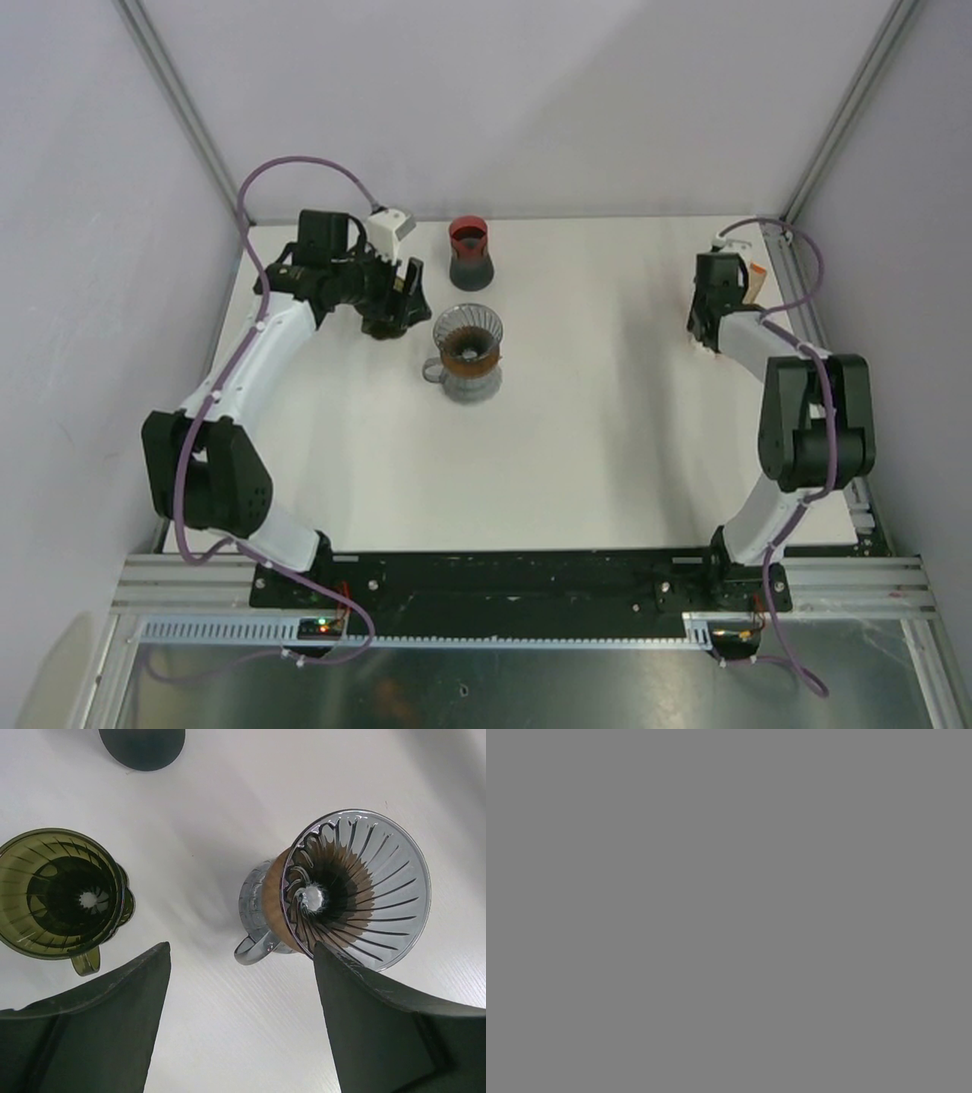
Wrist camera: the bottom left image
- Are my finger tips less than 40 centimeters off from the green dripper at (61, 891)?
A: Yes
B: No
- A
